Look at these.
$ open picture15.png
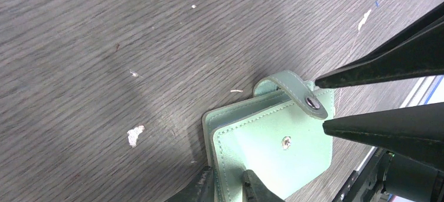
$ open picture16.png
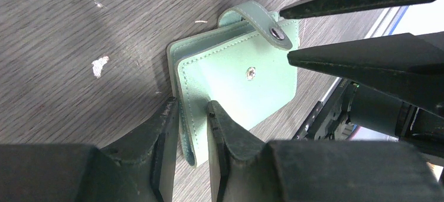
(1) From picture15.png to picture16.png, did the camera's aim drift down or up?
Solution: down
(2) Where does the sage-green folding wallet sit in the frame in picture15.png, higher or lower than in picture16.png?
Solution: lower
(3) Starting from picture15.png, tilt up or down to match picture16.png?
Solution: down
